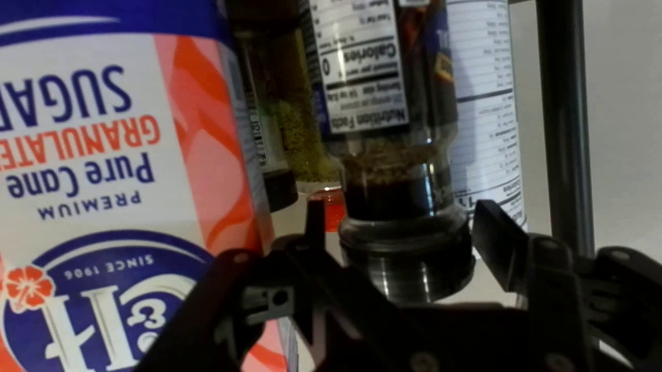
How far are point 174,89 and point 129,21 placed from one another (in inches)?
0.82

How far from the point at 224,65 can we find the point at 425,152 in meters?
0.07

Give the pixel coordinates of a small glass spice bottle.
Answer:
(385, 155)

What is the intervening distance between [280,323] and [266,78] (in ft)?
0.49

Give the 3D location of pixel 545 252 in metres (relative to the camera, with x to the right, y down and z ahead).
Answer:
(0.066, 0.021, 0.119)

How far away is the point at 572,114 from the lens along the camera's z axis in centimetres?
28.6

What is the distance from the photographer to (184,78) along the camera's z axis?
114 mm

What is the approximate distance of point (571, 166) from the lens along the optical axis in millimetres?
294

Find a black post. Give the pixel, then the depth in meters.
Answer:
(566, 129), 0.290 meters

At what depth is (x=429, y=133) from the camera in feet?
0.43

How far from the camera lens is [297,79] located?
244mm

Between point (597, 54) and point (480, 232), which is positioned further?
point (597, 54)

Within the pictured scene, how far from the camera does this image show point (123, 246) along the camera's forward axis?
0.12m

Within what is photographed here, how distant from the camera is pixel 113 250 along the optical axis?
0.12 metres

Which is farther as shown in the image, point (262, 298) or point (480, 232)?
point (480, 232)

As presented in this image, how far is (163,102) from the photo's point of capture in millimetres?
113

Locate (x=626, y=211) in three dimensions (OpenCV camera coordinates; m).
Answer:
(0.337, 0.028, 0.437)

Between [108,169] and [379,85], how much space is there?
87mm

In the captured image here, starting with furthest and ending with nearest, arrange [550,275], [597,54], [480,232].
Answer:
[597,54], [480,232], [550,275]
